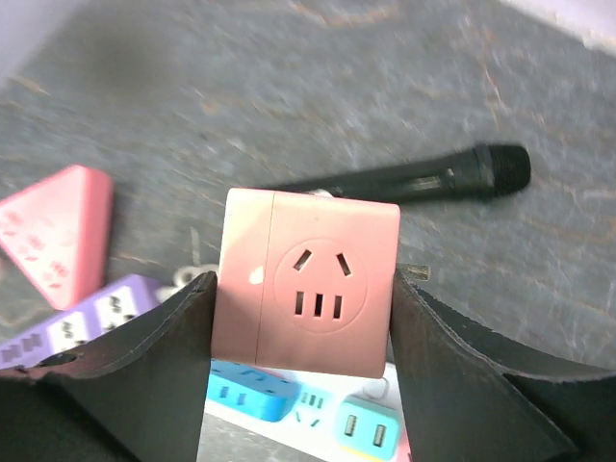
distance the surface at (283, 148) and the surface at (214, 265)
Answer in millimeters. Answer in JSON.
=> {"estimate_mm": 130}
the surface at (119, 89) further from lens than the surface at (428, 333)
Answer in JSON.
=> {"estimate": true}
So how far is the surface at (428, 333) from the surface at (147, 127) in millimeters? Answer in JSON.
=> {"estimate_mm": 427}
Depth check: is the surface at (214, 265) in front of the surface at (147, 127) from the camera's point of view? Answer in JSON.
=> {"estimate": true}
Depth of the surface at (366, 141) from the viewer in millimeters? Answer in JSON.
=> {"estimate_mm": 391}
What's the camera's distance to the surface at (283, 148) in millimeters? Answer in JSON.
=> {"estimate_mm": 407}
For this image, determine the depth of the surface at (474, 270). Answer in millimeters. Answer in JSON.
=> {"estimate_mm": 339}
